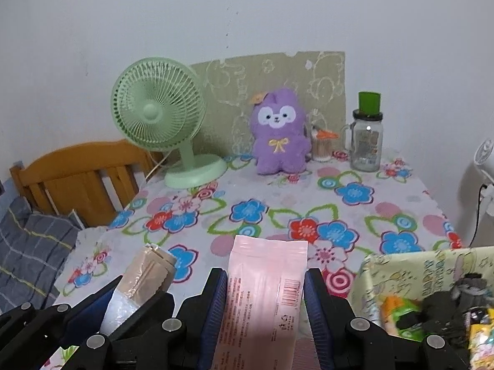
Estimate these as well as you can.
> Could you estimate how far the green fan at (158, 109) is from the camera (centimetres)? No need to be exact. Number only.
46
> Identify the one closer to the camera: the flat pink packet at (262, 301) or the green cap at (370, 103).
flat pink packet
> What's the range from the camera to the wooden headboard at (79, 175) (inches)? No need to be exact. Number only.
32
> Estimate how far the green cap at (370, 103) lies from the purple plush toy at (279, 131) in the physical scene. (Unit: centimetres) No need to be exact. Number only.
22
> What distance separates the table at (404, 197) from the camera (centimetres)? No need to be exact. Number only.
48
